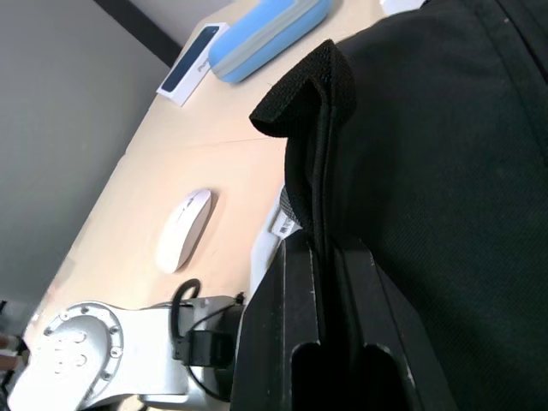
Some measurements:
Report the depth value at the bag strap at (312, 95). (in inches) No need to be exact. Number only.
3

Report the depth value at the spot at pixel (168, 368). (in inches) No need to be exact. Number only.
7

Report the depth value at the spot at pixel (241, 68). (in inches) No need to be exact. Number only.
18

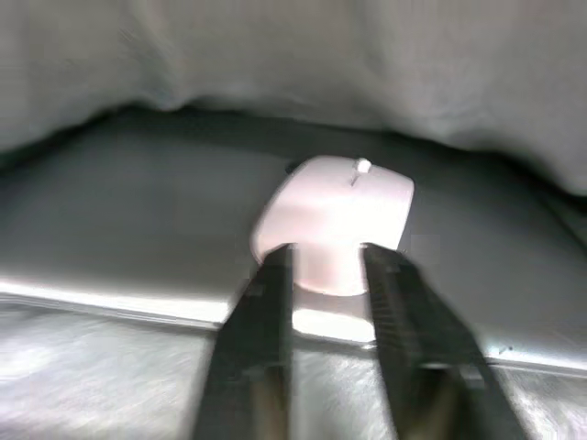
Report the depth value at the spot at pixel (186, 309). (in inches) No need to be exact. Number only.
5

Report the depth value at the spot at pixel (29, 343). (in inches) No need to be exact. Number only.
5

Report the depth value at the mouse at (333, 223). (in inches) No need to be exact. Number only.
5

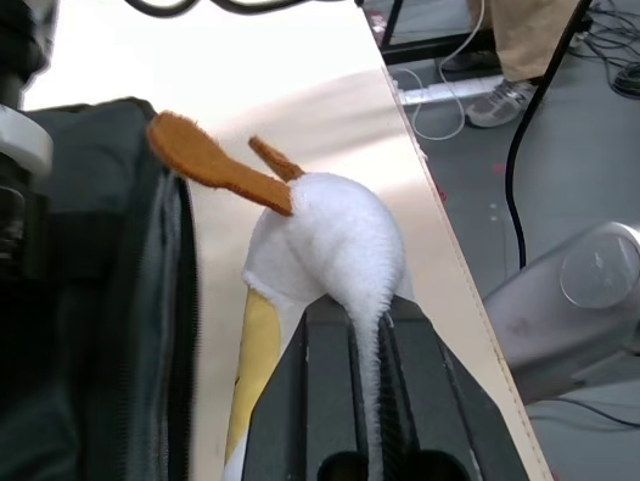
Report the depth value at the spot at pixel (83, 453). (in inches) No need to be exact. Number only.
6

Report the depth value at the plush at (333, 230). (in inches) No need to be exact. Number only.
4

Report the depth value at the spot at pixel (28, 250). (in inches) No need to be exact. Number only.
6

